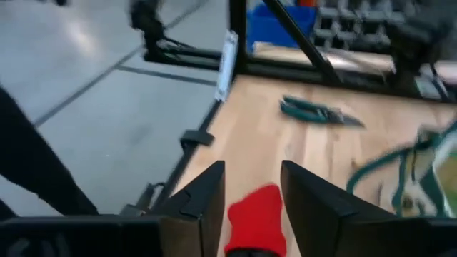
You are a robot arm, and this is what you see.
| the red cuff side-to-side offset | right 1.9cm |
